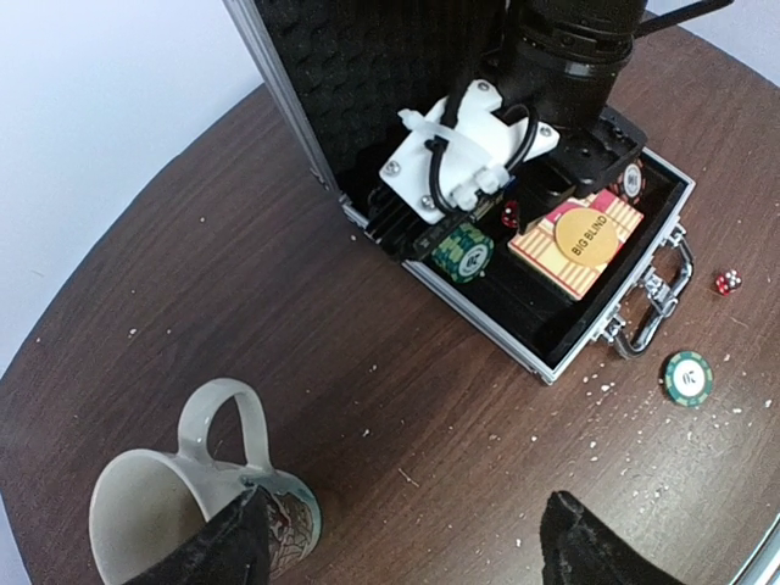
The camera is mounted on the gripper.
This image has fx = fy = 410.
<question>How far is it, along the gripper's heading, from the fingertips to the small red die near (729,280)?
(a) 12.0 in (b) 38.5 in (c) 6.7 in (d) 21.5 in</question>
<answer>c</answer>
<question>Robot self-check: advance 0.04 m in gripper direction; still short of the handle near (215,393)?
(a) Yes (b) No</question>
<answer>a</answer>
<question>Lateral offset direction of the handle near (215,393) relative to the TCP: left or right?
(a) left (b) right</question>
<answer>a</answer>
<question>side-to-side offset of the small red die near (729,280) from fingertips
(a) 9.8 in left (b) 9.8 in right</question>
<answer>b</answer>
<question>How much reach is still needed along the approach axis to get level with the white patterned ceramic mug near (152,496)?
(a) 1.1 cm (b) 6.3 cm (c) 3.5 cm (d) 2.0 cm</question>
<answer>b</answer>
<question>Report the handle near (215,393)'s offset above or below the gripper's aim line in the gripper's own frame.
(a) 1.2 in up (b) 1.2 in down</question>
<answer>b</answer>
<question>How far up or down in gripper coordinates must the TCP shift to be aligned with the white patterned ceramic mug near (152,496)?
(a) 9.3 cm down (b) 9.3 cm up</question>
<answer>a</answer>
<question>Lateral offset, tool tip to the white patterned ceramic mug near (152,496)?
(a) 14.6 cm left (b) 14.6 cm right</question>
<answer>a</answer>
